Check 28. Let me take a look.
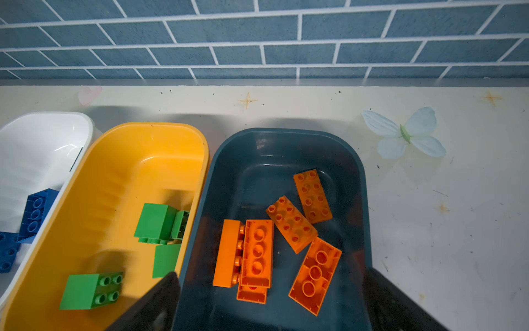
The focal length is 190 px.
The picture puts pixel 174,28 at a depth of 30.9 cm.
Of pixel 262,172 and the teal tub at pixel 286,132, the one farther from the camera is pixel 262,172.
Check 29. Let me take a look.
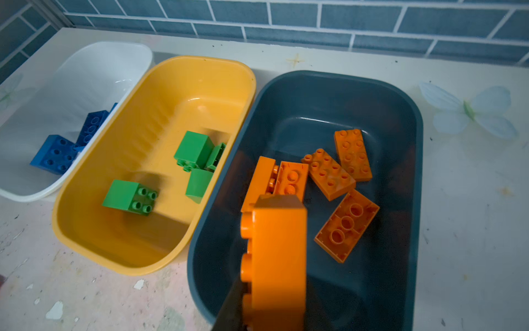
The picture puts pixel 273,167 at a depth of 21.1 cm.
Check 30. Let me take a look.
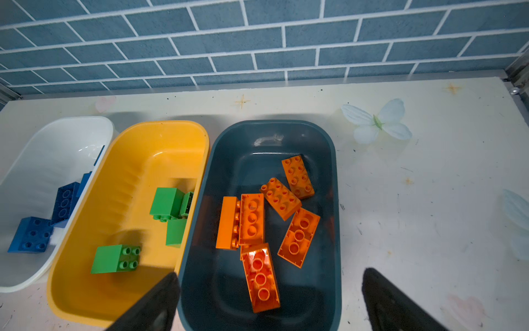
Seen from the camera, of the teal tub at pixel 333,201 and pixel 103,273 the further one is pixel 103,273.
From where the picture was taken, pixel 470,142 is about 28.2 cm away.
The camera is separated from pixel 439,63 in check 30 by 35.1 cm.
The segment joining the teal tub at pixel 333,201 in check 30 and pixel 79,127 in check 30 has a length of 44.5 cm.
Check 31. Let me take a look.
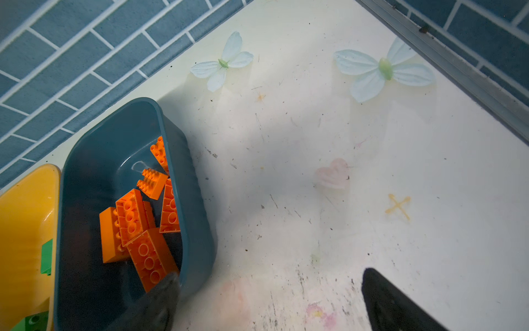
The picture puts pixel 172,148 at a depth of 21.2 cm.
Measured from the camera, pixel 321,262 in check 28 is 20.1 cm away.
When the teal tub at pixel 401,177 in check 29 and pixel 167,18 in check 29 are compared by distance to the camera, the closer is the teal tub at pixel 401,177 in check 29.
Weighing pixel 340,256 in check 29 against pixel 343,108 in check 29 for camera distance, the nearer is pixel 340,256 in check 29.
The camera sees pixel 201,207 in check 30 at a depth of 22.7 cm.
